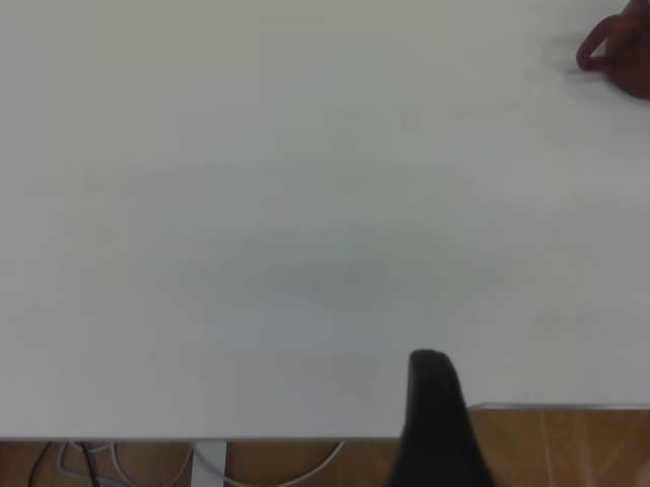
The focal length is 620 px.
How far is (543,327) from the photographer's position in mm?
483

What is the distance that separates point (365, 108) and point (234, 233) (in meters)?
0.17

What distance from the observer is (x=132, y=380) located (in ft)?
1.52

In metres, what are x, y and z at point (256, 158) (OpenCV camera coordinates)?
(-0.066, -0.081, 0.546)

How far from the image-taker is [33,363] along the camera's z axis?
1.536 ft

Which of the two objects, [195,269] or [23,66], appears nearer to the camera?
[195,269]

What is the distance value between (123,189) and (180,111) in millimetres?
91

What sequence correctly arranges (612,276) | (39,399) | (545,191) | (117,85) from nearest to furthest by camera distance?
(39,399) < (612,276) < (545,191) < (117,85)

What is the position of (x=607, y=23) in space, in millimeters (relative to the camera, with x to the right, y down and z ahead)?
(231, -190, 525)

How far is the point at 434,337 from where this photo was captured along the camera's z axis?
1.573ft

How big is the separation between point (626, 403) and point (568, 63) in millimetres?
319

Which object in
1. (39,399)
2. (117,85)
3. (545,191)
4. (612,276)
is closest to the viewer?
(39,399)

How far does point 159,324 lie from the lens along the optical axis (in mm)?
482

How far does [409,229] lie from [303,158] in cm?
11.4

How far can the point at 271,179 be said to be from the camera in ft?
1.76

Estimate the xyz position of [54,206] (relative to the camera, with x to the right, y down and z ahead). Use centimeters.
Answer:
(-23.2, -3.7, 52.4)

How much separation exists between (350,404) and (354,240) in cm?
13.4

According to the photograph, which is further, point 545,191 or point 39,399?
point 545,191

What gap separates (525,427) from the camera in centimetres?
127.8

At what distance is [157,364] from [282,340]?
95 millimetres

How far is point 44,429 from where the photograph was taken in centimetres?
44.8

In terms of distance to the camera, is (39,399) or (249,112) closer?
(39,399)

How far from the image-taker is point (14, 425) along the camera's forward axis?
44.9 centimetres
